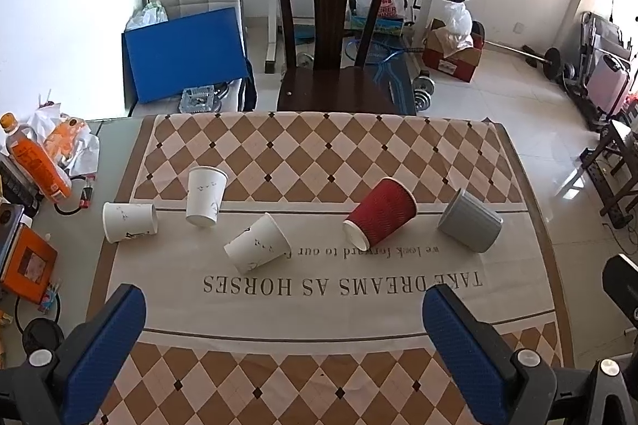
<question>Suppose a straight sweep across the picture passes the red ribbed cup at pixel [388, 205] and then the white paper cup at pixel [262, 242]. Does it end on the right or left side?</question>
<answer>left</answer>
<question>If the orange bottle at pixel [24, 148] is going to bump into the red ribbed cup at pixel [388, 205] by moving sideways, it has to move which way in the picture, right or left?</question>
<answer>right</answer>
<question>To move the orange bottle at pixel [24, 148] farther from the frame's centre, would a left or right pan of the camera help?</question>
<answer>right</answer>
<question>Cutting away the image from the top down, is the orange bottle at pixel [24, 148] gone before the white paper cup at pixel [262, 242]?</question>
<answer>yes</answer>
